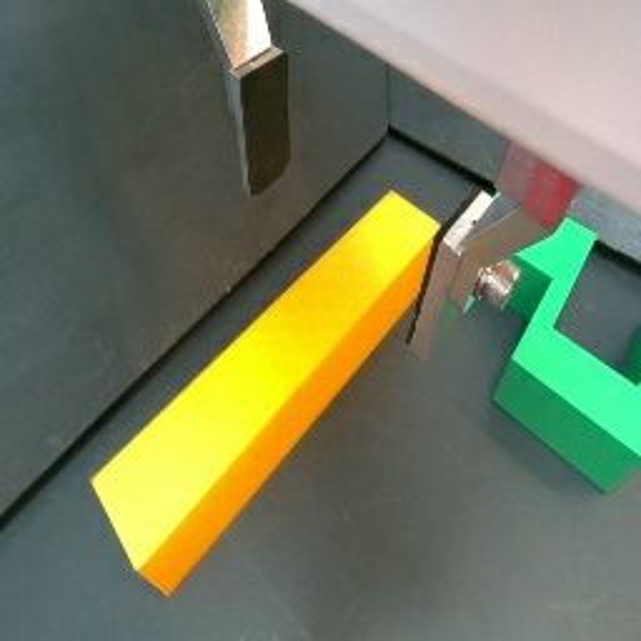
> Camera distance of the spot at pixel (411, 219), in centimeters?
23.2 cm
> Camera distance of the spot at pixel (236, 103), in centimeters?
15.9 cm
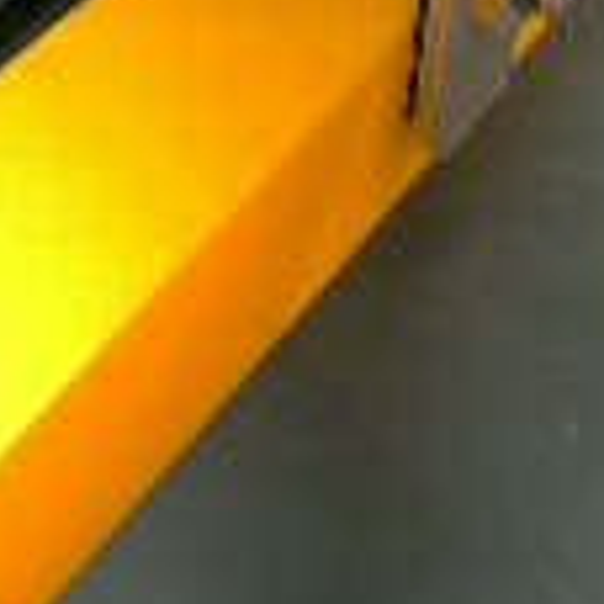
> Camera distance of the spot at pixel (384, 55), in centimeters?
11.8 cm
> Camera distance of the spot at pixel (241, 71), in centimeters?
11.6 cm
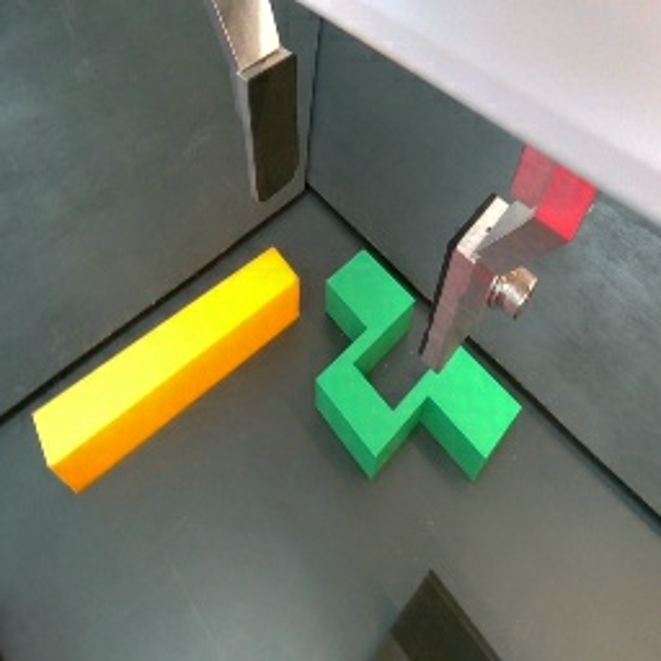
> Camera distance of the spot at pixel (447, 460), in centimeters?
29.9 cm
> Camera distance of the spot at pixel (424, 238), in centimeters?
36.5 cm
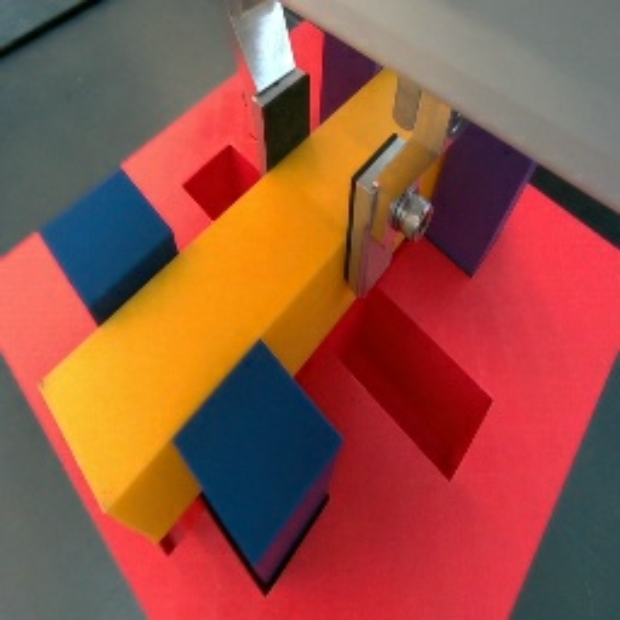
> Camera distance of the spot at pixel (526, 267), in centimeters?
18.1 cm
> Camera distance of the spot at pixel (417, 388), in centimeters?
19.2 cm
